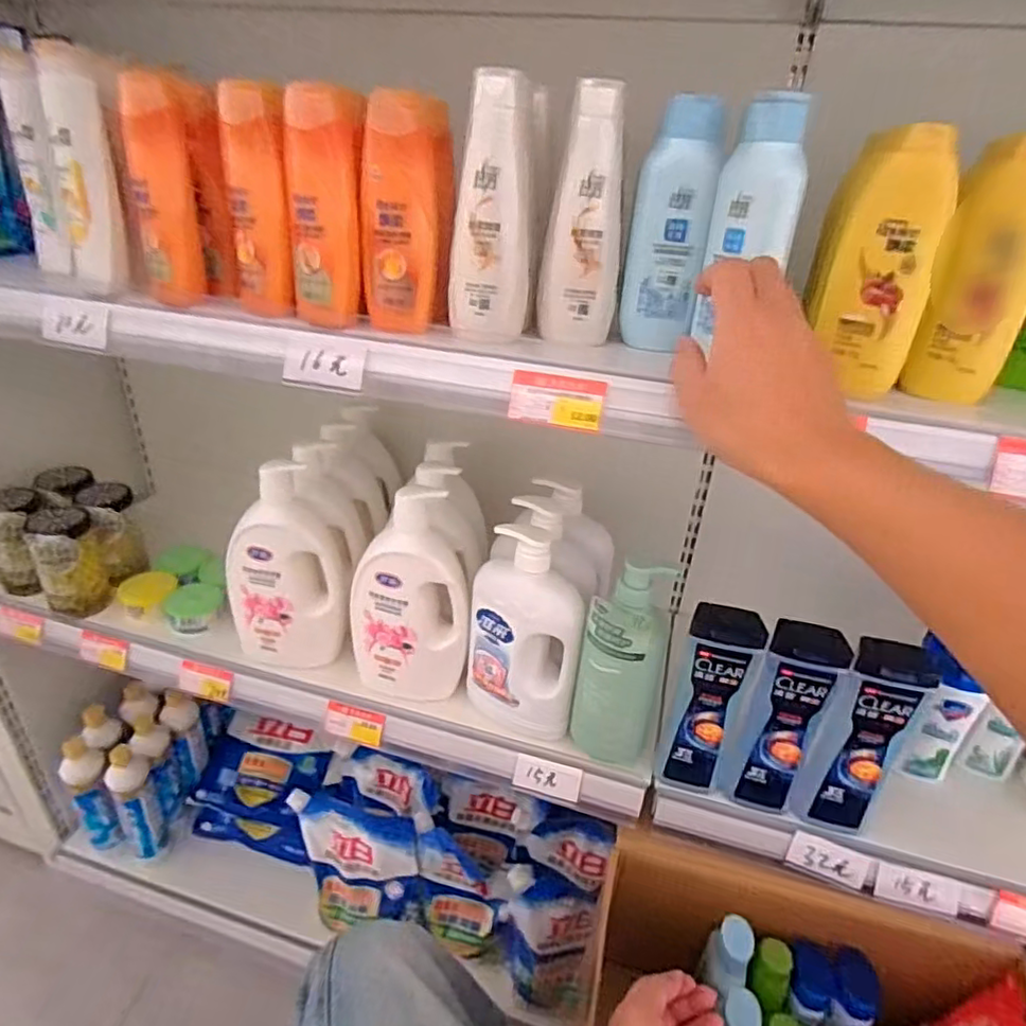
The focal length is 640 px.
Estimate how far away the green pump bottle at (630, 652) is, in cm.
63.7
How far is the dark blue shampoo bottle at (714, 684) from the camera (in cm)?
61.9
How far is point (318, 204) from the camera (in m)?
0.471
